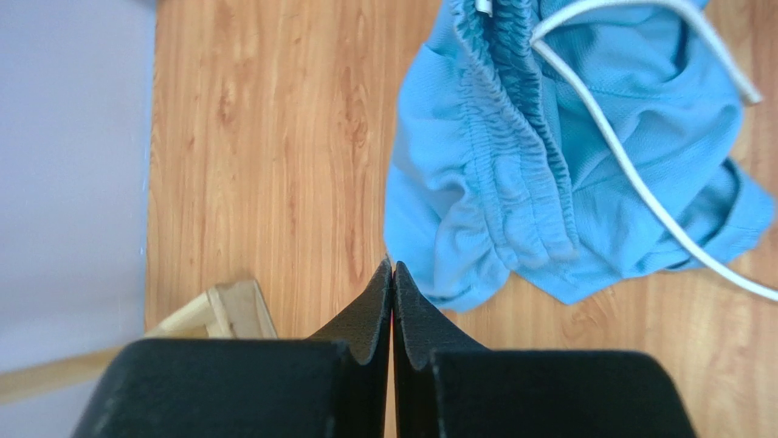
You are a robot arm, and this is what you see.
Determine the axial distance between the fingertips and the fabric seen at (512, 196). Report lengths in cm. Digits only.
6.7
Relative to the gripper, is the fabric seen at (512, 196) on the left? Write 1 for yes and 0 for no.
0
